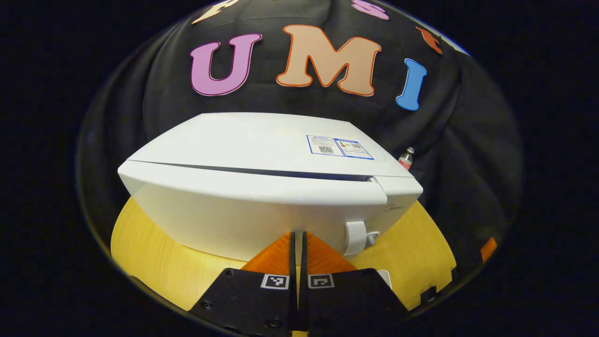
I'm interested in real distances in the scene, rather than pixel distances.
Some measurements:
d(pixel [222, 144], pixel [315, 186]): 11.4 centimetres
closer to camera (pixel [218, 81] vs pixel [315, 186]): Pixel [315, 186]
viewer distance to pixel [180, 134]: 16.3 centimetres
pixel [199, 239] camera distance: 16.0 centimetres
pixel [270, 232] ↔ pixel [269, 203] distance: 5.1 centimetres
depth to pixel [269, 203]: 10.4 centimetres
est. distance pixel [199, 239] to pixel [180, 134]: 17.7 centimetres
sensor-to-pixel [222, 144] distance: 14.8 centimetres
